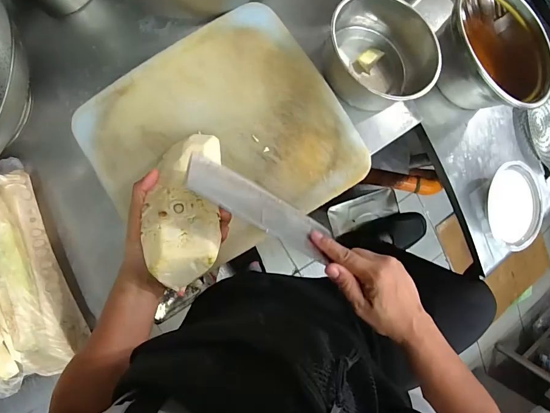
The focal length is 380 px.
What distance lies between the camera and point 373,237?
1.045 metres

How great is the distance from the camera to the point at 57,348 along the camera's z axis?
47.6 cm

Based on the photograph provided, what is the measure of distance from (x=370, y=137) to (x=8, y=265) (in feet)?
2.004

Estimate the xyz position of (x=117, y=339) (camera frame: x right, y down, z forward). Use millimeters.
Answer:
(-177, 155, 384)

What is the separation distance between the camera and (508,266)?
1520 millimetres

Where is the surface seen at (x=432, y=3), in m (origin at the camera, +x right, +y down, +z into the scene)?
(0.371, -0.433, 0.682)

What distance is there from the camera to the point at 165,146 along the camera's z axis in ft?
1.852

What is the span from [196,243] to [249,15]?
399 mm

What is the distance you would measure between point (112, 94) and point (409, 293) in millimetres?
520

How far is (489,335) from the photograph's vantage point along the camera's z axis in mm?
1587

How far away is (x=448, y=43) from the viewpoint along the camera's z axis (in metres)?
0.580

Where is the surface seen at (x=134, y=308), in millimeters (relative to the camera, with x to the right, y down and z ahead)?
(-161, 121, 406)

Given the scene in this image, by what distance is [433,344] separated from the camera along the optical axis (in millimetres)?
393

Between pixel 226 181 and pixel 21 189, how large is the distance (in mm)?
363

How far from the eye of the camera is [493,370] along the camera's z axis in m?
1.505

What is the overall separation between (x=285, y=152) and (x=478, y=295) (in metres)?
0.502

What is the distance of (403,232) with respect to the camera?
1.054m

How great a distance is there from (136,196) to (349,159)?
0.334m
